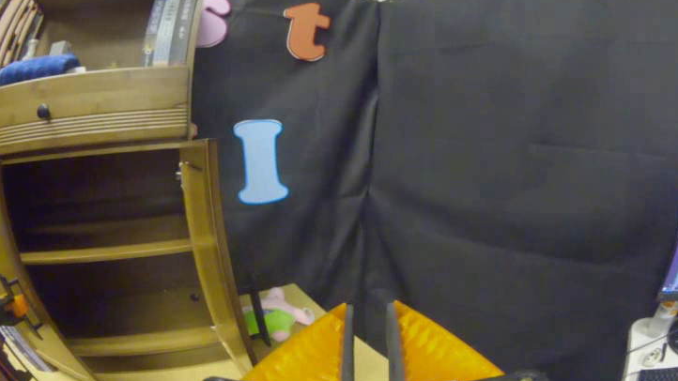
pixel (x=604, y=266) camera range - 48.7 cm
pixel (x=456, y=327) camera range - 82.6 cm
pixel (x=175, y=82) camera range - 44.5 cm
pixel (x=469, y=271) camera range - 80.6 cm
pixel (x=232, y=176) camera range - 89.8 cm
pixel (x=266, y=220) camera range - 97.2 cm
